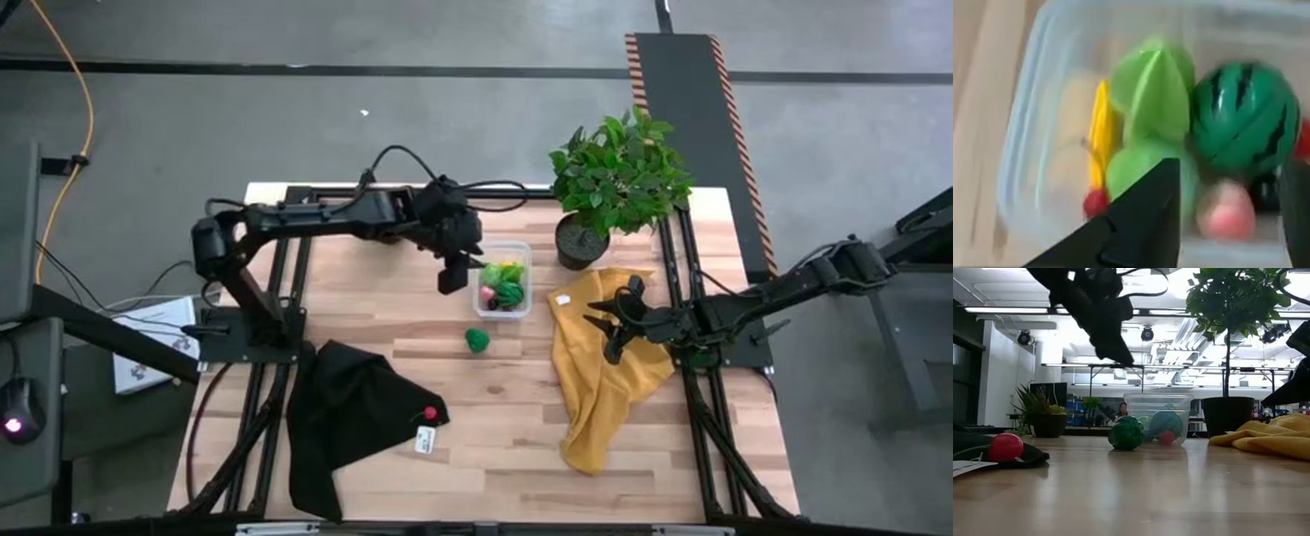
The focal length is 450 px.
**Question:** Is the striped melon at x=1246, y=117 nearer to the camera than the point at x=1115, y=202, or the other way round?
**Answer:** The point at x=1115, y=202

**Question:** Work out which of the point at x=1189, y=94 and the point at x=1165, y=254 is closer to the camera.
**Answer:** The point at x=1165, y=254

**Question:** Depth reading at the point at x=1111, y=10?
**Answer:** 218 mm

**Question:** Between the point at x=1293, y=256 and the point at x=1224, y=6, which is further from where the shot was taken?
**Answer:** The point at x=1224, y=6

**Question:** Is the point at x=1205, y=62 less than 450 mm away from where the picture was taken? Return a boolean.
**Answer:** True

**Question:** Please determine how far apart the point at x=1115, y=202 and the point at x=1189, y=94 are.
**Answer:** 151 mm

